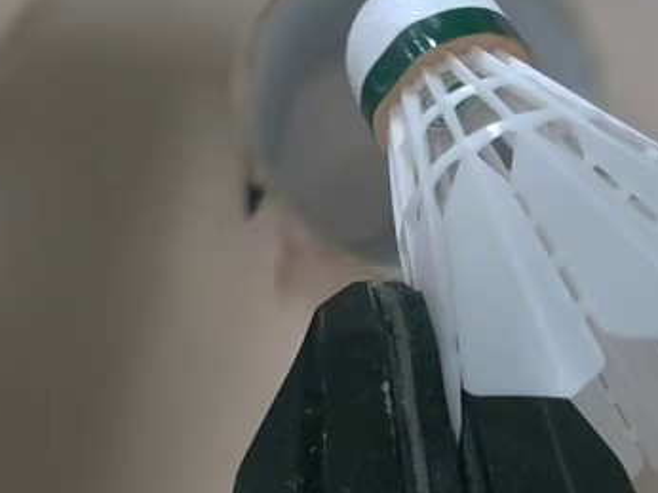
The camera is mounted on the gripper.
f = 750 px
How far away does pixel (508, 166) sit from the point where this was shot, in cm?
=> 8.9
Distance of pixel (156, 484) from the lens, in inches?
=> 8.0
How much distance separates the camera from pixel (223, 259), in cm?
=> 25.4
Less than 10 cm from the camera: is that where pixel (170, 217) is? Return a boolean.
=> False
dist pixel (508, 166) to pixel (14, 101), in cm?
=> 23.7
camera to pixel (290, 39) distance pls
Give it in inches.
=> 5.3
